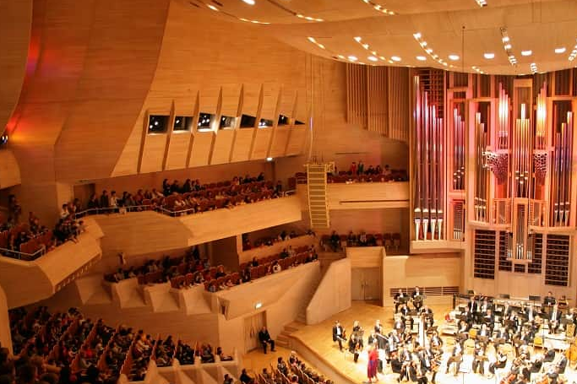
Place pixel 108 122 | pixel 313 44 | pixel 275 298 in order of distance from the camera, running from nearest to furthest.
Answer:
pixel 313 44 < pixel 108 122 < pixel 275 298

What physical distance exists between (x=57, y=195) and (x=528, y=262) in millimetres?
12734

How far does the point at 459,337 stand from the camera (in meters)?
15.0

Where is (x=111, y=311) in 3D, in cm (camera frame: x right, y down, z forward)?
(-420, 284, 1592)

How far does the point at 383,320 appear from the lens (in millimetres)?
19149

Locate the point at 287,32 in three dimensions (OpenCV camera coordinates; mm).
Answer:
(-16, -2748, 11774)

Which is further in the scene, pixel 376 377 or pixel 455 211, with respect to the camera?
pixel 455 211

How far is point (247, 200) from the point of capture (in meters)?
19.4

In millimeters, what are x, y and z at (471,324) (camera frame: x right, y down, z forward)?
(4381, 3173, 16203)

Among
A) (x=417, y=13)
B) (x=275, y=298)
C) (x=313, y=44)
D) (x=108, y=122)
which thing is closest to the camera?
(x=417, y=13)

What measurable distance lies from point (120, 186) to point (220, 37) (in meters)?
4.93

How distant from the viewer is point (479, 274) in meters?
20.0

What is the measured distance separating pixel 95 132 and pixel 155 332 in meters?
4.97

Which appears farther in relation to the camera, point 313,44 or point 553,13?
point 313,44

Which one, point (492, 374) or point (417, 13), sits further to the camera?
point (492, 374)

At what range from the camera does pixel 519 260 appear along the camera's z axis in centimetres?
1915

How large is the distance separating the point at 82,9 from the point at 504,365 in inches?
466

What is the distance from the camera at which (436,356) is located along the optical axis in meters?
14.5

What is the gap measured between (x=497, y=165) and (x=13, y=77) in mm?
11903

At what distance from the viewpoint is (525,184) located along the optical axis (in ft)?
61.6

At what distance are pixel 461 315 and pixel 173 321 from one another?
7.01 metres

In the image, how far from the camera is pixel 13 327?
13026 mm

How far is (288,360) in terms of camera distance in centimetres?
1584
